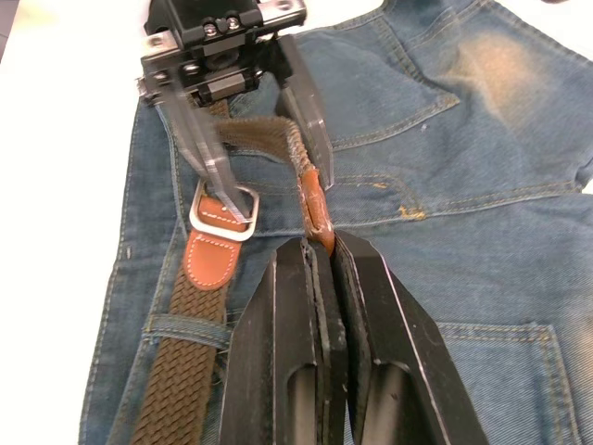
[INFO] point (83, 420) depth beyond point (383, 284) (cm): 13.2
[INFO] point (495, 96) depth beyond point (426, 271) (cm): 8.5
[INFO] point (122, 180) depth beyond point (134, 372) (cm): 7.9
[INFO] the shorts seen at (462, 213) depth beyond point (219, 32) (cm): 11.4
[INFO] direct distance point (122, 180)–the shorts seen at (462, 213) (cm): 26.4
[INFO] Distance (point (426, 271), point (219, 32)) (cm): 19.4
